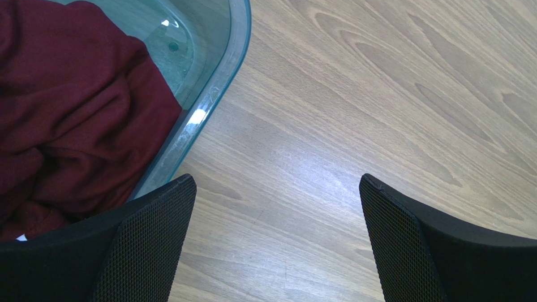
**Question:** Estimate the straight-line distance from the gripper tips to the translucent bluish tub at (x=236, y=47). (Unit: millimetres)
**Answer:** 113 millimetres

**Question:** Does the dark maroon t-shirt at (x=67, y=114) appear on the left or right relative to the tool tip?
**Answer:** Left

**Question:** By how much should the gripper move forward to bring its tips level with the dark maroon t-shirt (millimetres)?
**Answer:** 57 millimetres

